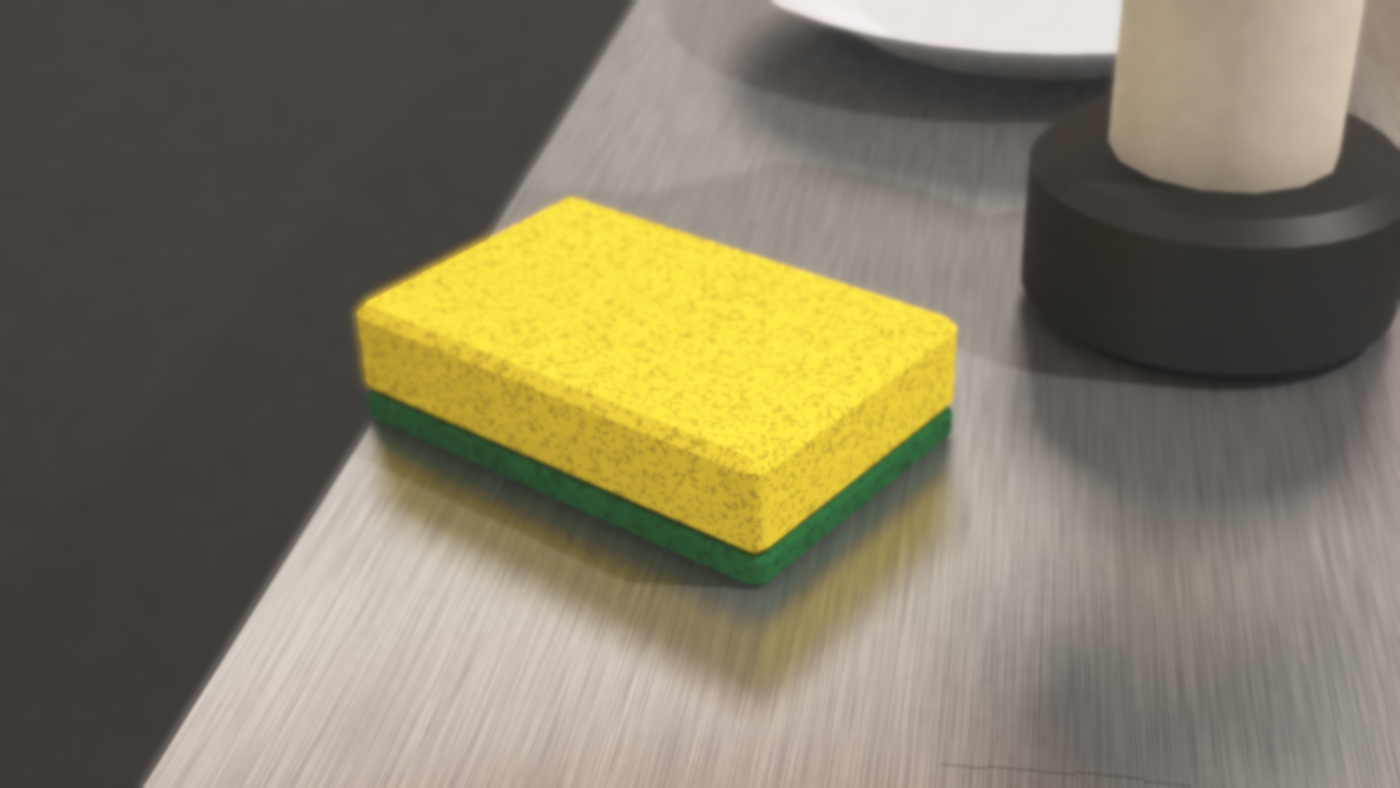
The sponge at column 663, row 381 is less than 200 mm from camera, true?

no

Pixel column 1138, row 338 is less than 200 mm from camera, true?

no

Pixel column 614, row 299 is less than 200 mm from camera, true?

no

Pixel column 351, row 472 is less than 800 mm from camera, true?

yes

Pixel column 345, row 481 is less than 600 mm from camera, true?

yes

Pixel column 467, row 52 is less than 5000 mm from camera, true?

yes

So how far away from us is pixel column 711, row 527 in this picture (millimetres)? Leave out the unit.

299

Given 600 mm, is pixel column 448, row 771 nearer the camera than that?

yes

